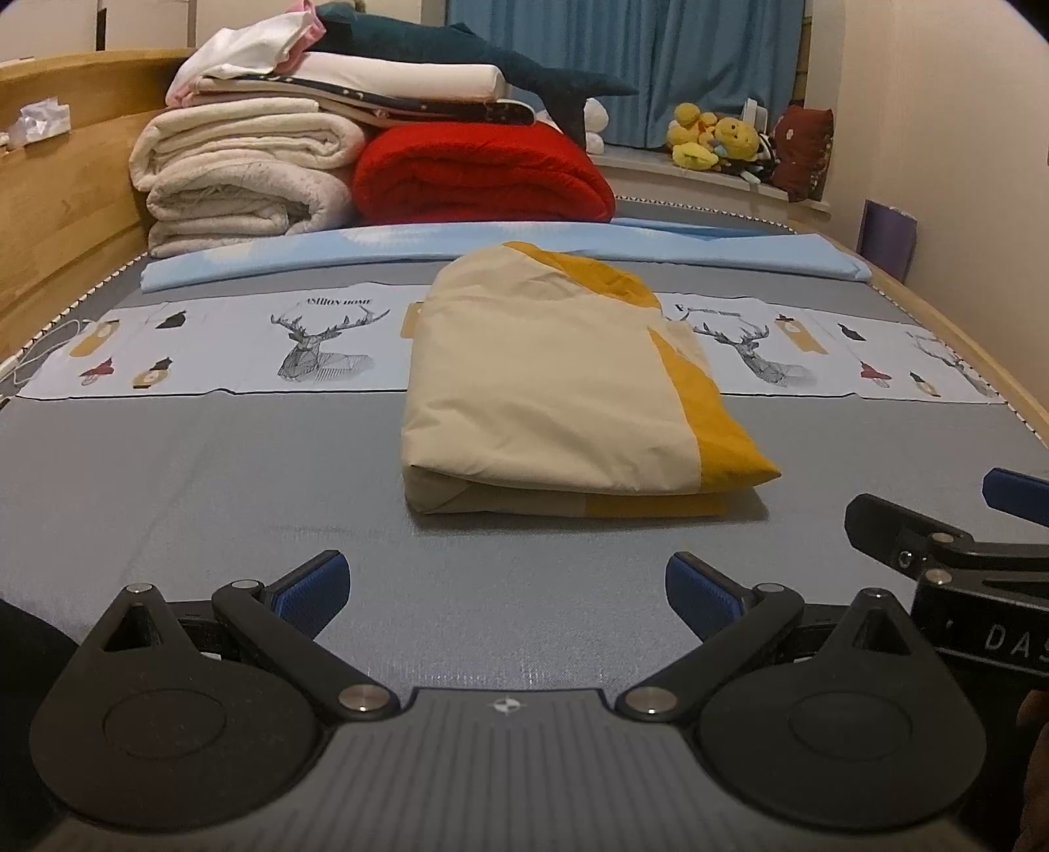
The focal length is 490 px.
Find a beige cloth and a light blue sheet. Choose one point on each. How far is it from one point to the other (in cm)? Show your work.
Beige cloth: at (555, 392), depth ≈ 39.1 cm
Light blue sheet: at (781, 252), depth ≈ 103.0 cm
Gap in the image plane ≈ 77.5 cm
Depth gap = 103.0 − 39.1 = 63.9 cm
Distance = √(gap in the image plane² + depth gap²) = √(77.5² + 63.9²) = 100.4 cm
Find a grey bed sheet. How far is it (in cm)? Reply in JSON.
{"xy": [187, 495], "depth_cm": 38.0}
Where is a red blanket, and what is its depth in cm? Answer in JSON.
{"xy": [420, 173], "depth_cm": 89.0}
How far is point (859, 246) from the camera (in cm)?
127.5
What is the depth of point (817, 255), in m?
1.036
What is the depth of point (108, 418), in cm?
45.9
